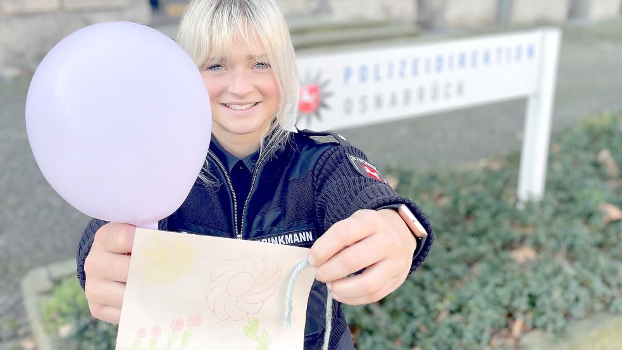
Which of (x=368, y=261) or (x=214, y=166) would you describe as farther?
(x=214, y=166)

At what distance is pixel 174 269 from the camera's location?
38.0 inches

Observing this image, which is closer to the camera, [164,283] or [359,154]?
[164,283]

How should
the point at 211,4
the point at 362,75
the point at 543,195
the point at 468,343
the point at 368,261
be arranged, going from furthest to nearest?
the point at 543,195
the point at 362,75
the point at 468,343
the point at 211,4
the point at 368,261

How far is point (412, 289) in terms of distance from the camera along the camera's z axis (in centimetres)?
255

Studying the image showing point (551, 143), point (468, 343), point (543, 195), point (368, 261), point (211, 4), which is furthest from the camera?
point (551, 143)

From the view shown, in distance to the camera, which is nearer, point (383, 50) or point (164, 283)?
point (164, 283)

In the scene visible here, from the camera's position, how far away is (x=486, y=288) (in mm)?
2508

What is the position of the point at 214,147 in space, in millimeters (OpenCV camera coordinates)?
(-216, -62, 1235)

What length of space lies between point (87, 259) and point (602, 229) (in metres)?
2.89

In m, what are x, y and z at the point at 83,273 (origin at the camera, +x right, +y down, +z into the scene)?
(-0.47, 0.21, 1.15)

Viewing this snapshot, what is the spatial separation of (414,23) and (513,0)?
89.7 inches

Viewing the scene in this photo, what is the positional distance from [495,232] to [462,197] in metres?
0.40

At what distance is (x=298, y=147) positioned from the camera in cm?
127

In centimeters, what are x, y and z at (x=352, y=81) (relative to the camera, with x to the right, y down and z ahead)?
(20, -46, 272)

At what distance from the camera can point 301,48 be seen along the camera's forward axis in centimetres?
726

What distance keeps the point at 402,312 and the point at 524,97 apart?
15.1 ft

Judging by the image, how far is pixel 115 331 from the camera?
2.28 metres

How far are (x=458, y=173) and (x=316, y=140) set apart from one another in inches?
112

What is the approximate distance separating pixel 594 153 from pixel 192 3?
3792 millimetres

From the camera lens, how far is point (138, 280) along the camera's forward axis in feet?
3.15

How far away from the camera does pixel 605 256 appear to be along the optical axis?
2809 mm

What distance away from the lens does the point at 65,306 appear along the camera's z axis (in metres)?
2.40
